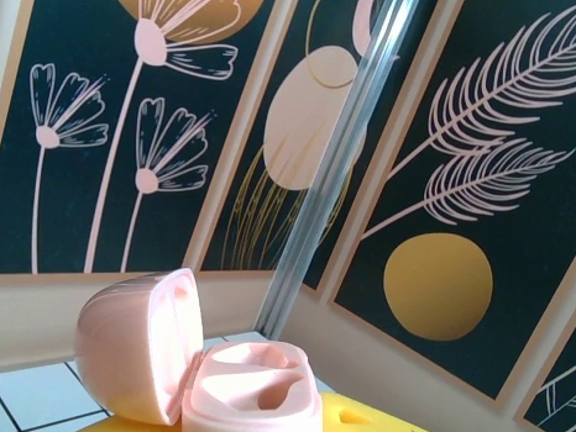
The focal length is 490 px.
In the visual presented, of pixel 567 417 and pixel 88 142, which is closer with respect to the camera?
pixel 88 142

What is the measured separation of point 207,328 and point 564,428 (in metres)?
0.562

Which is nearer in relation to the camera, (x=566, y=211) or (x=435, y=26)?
(x=566, y=211)

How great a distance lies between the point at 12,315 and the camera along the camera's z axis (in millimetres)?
553

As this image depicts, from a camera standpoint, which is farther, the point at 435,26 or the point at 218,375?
the point at 435,26

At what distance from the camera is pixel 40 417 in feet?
1.611

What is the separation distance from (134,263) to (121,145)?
0.177m

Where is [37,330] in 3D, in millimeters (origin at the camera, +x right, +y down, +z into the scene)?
(-317, 145, 587)

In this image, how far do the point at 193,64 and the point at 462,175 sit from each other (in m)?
0.458

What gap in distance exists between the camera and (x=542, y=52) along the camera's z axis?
0.757 metres

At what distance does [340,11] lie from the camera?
79.6cm

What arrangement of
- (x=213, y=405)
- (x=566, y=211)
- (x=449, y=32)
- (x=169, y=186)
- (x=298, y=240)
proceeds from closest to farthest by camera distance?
(x=213, y=405), (x=169, y=186), (x=566, y=211), (x=449, y=32), (x=298, y=240)

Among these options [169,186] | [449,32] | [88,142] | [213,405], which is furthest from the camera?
[449,32]

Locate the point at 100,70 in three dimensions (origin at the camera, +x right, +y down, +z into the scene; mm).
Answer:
(-205, -159, 527)

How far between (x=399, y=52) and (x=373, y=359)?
542mm

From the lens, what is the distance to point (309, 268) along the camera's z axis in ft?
3.138

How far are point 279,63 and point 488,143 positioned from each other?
34.6 cm

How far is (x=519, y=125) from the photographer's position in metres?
0.766

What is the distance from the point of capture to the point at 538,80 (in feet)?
2.484

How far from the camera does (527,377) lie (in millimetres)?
730

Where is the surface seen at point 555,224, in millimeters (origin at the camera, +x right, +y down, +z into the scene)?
(380, 13, 729)

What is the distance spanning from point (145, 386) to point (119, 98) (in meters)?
0.544

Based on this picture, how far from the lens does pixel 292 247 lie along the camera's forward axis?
0.949m
